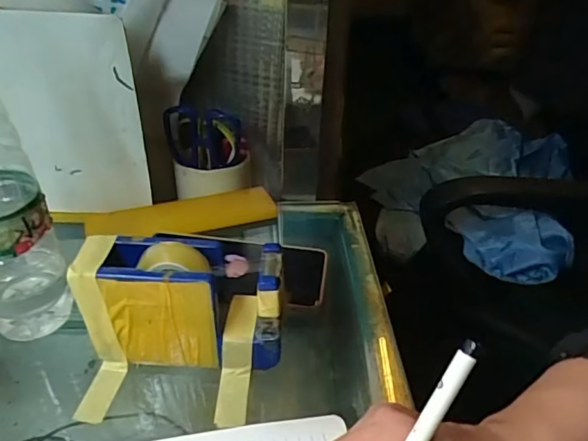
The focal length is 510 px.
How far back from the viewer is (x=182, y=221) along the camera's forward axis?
1.636 feet

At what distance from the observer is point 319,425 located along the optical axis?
12.30 inches

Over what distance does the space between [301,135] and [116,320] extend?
441 millimetres

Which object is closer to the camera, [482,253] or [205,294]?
[205,294]

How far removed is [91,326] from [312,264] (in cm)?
19.9

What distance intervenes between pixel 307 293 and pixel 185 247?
170 millimetres

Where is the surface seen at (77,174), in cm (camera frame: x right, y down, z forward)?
(-21.5, -4.5, 49.3)

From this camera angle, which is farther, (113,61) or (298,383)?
(298,383)

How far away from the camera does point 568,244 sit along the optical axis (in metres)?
0.928

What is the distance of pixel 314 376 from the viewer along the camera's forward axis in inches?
21.77

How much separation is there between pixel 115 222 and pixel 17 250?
0.181 metres

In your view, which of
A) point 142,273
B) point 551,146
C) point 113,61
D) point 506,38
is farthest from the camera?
point 506,38

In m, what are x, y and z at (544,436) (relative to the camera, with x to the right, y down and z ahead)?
(0.125, 0.109, 0.261)

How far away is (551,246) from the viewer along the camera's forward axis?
0.913 metres

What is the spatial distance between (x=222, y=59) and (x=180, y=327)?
321mm

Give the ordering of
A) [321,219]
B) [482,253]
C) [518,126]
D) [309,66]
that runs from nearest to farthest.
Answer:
[309,66]
[321,219]
[482,253]
[518,126]

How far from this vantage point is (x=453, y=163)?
1179mm

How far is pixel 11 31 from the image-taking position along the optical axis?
0.396m

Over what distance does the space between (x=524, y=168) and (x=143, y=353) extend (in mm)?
963

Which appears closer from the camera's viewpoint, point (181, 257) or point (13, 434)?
point (181, 257)

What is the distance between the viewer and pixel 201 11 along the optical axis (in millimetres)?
483

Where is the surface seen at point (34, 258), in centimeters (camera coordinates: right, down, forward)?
(-20.5, 3.0, 38.6)

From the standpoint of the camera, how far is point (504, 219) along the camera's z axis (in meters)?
0.958
